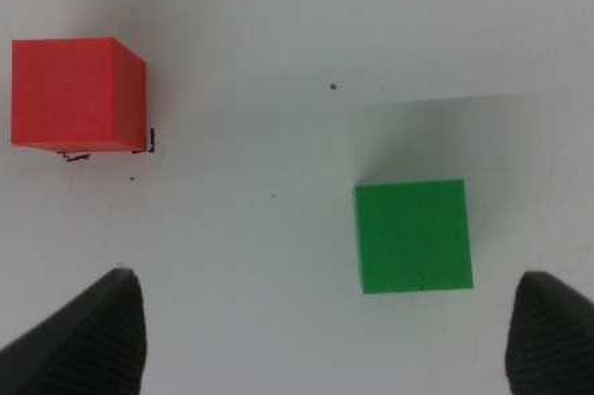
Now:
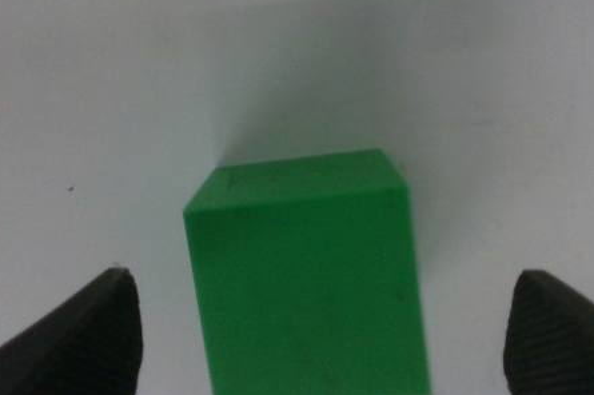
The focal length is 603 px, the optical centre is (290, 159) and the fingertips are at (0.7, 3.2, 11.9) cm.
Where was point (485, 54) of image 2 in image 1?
[504, 134]
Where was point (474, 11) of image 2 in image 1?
[498, 112]
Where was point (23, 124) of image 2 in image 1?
[252, 159]
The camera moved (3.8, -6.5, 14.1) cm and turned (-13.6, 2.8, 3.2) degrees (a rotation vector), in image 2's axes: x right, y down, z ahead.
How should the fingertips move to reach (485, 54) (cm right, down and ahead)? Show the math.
Same point in image 1: (504, 134)
Lens distortion: small
With the camera's turn undone = (504, 134) rotated by (13.6, -2.8, -3.2) degrees = (473, -24)
Disparity in y = -24 - 54 = -78 px
Pixels from centre = -24 - 159 = -183 px
Depth = (focal length × move down - pixels from centre × move ahead) / disparity = (603 × (-6.5) - (-183) × 14.1) / (-78) = (-3919.5 - (-2580.3)) / (-78) = -1339.2 / (-78) = 17.2 cm
Right of the camera = (x - centre x) × depth / focal length = (485 - 290) × 17.2 / 603 = 5.6 cm
Down from the camera = (y - centre y) × depth / focal length = (54 - 159) × 17.2 / 603 = -3.0 cm
Offset = (right, down, depth) - fingertips = (5.6, -3.0, 17.2) - (0.7, 3.2, 11.9) = (4.9, -6.2, 5.3) cm
Would closing now pinch that exact spot? no
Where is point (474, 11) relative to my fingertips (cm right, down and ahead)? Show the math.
Same point in image 1: (498, 112)
Lens distortion: small
With the camera's turn undone = (498, 112) rotated by (13.6, -2.8, -3.2) degrees = (468, -47)
Disparity in y = -47 - 11 = -58 px
Pixels from centre = -47 - 159 = -206 px
Depth = (focal length × move down - pixels from centre × move ahead) / disparity = (603 × (-6.5) - (-206) × 14.1) / (-58) = (-3919.5 - (-2904.6)) / (-58) = -1014.9 / (-58) = 17.5 cm
Right of the camera = (x - centre x) × depth / focal length = (474 - 290) × 17.5 / 603 = 5.3 cm
Down from the camera = (y - centre y) × depth / focal length = (11 - 159) × 17.5 / 603 = -4.3 cm
Offset = (right, down, depth) - fingertips = (5.3, -4.3, 17.5) - (0.7, 3.2, 11.9) = (4.6, -7.5, 5.6) cm
Would closing now pinch that exact spot? no
